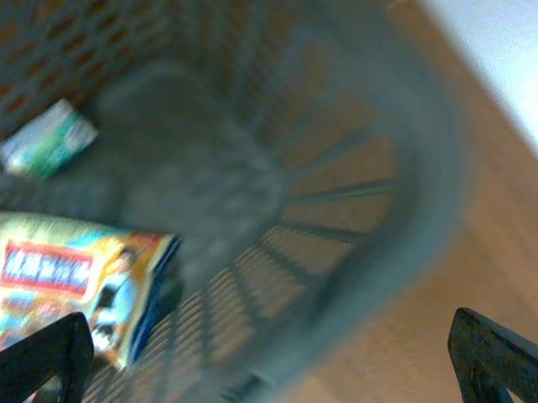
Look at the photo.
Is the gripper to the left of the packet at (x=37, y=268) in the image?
No.
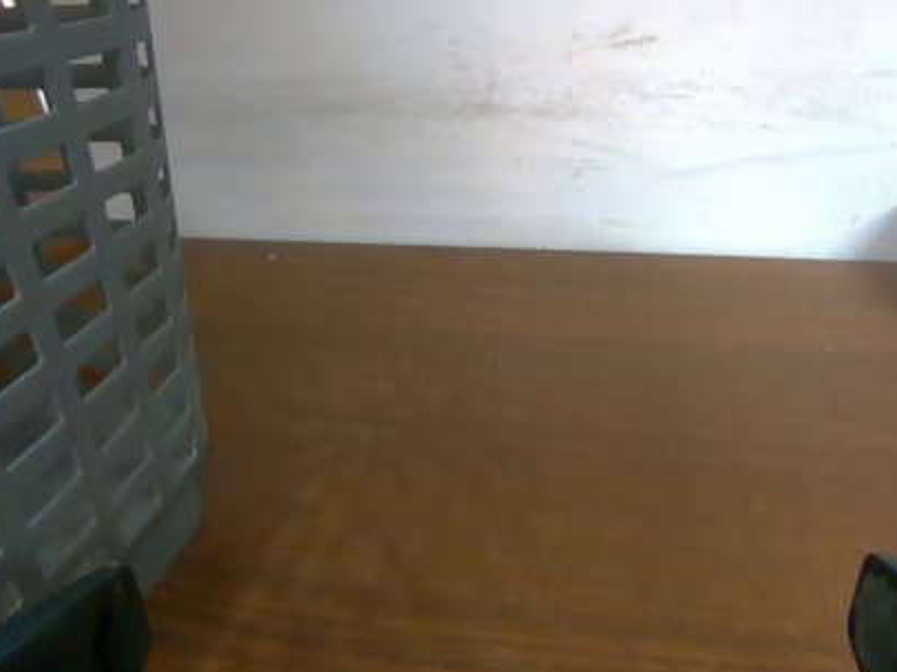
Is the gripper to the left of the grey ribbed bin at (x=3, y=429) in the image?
No.
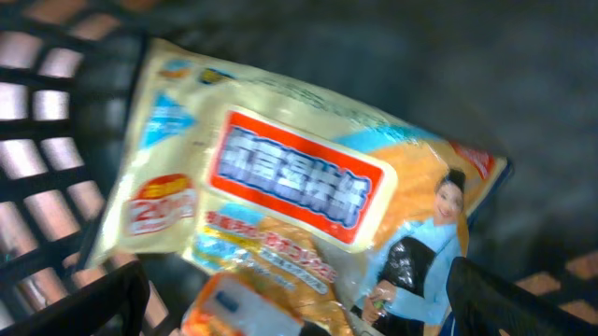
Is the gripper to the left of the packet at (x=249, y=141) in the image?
No.
